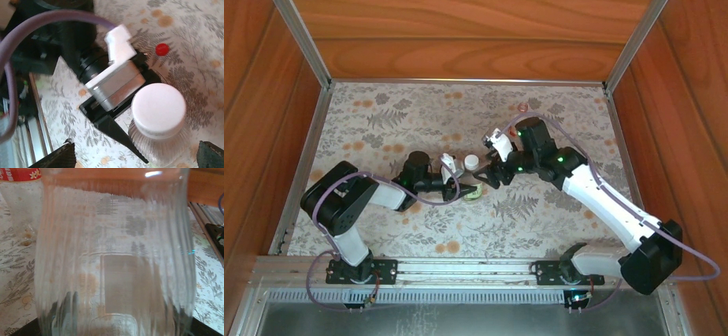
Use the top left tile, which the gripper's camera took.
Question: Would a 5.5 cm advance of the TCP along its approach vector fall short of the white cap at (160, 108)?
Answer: No.

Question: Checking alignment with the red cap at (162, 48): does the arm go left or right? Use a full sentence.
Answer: The lateral correction needed for the red cap at (162, 48) is to the right.

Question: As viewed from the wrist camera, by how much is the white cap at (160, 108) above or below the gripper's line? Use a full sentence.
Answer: To line the gripper up with the white cap at (160, 108) in its own frame, it must move 1.3 cm up.

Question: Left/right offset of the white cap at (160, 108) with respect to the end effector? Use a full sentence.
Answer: The left/right gap between the gripper fingers and the white cap at (160, 108) measures 1.6 cm right.

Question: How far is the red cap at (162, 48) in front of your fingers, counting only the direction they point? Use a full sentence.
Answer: Depth-wise, along the approach, the red cap at (162, 48) lies in front of the fingers by 30.9 cm.

